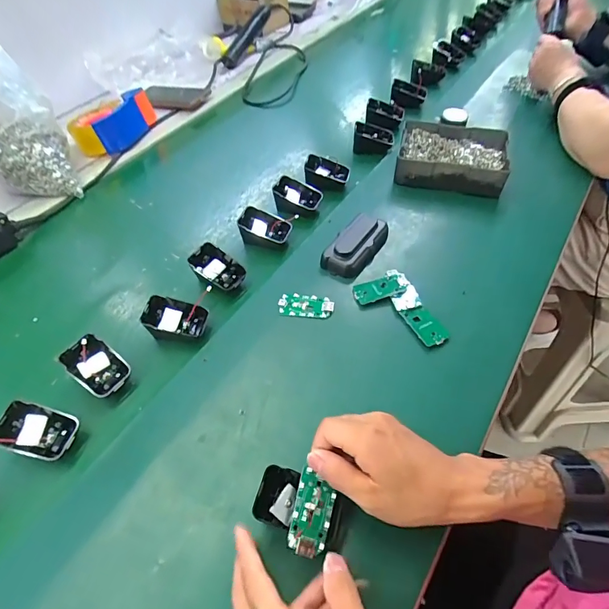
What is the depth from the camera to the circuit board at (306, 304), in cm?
48.9
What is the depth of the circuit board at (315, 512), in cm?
32.7
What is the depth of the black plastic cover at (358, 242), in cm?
53.2
